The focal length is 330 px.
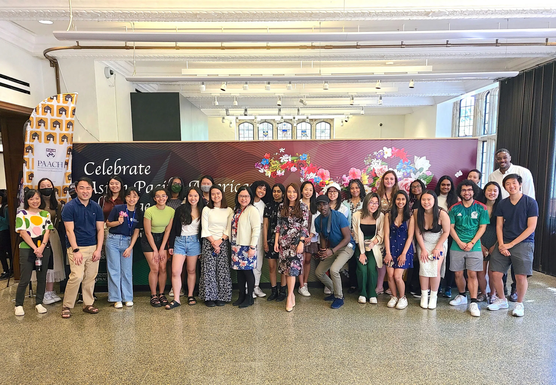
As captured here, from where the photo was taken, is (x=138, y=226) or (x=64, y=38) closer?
(x=64, y=38)

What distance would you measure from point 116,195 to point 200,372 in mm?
2600

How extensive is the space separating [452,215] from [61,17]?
533cm

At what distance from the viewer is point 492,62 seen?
6977mm

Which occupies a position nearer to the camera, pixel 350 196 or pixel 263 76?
pixel 350 196

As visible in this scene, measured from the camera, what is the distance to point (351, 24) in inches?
202

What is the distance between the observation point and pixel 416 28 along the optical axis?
531 cm

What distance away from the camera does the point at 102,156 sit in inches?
183

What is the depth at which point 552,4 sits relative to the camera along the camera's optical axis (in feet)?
12.5

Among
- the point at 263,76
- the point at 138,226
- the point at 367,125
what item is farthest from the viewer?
the point at 367,125

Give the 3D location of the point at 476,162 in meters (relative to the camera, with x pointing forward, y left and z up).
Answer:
(4.79, -2.85, 0.43)

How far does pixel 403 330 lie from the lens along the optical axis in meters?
3.46

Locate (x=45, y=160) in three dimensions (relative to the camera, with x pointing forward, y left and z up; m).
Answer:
(4.47, 3.12, 0.43)

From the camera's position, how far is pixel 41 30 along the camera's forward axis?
16.5ft

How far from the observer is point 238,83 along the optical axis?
26.6 ft

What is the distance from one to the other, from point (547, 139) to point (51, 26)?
7935 millimetres

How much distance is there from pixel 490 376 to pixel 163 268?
3.52 m

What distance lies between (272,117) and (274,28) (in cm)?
668

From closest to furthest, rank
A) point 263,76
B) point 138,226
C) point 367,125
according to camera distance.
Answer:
point 138,226 → point 263,76 → point 367,125

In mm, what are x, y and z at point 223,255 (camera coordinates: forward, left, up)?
(4109, 677, -780)

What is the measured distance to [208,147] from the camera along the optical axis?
15.7 ft

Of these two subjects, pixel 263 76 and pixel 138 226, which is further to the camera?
pixel 263 76

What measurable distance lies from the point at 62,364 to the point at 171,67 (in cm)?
611
